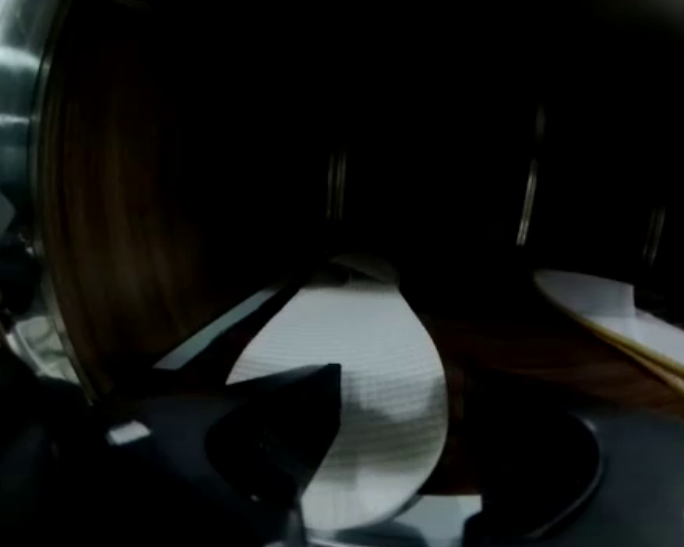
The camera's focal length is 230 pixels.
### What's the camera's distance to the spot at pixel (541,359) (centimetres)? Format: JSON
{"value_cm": 15}

